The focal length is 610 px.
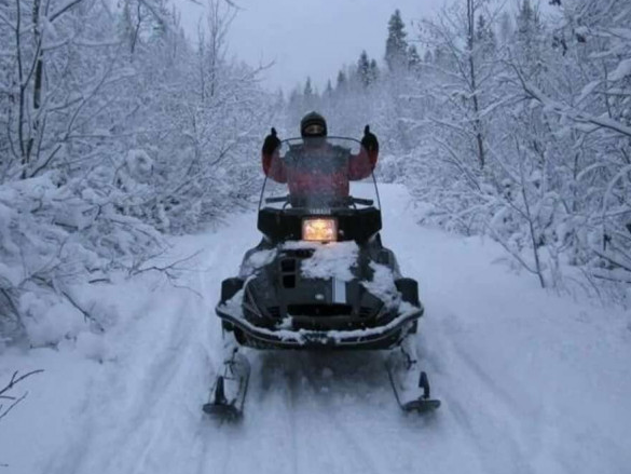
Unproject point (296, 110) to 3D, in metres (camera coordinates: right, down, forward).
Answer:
(-2.20, -14.29, 69.35)

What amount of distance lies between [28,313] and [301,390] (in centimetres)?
207

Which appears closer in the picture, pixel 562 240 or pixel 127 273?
pixel 562 240

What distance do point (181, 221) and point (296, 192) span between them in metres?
7.37

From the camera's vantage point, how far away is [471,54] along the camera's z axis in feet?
38.3

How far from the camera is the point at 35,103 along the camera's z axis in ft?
20.6

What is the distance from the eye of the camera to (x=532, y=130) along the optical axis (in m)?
8.44

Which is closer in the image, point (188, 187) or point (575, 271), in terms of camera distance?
point (575, 271)

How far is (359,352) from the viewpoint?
5016 millimetres

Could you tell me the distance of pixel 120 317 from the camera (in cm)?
543

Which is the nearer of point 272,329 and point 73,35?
point 272,329

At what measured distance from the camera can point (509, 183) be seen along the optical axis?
8.42 meters

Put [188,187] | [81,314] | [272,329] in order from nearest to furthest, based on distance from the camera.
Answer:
[272,329]
[81,314]
[188,187]

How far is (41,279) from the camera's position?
15.6 ft

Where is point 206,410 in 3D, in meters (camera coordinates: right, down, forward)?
(-0.65, 1.04, 3.65)

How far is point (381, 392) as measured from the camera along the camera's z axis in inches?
168

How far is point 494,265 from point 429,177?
5464 mm

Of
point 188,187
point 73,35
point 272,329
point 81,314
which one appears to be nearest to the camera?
point 272,329

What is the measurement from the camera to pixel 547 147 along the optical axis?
7647 millimetres

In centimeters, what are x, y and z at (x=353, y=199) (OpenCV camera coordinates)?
(34, -34, 552)

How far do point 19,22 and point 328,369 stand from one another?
4.01 meters

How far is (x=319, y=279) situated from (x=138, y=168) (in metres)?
2.61

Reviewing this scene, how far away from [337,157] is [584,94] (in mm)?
2122
